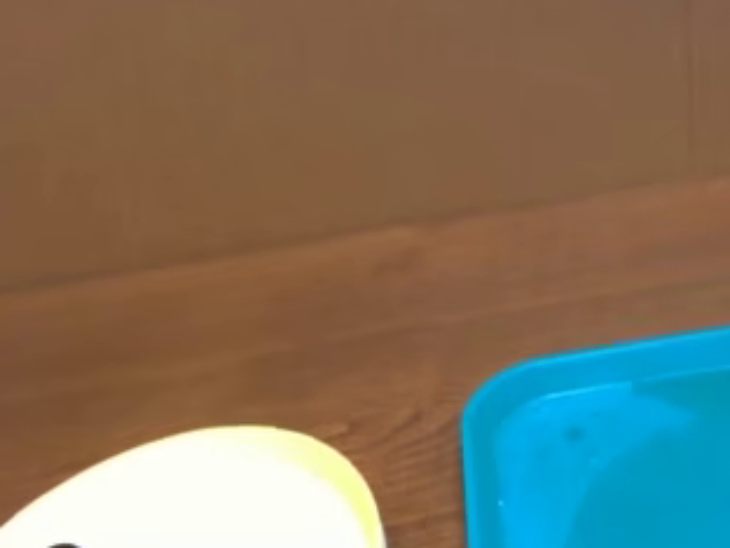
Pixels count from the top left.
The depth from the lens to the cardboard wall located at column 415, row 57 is 57.5 cm.
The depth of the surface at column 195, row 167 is 63.4 cm.
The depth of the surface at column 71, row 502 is 36.2 cm.
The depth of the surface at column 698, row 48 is 54.6 cm.
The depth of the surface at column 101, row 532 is 36.3 cm.
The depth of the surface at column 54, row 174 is 65.0 cm.
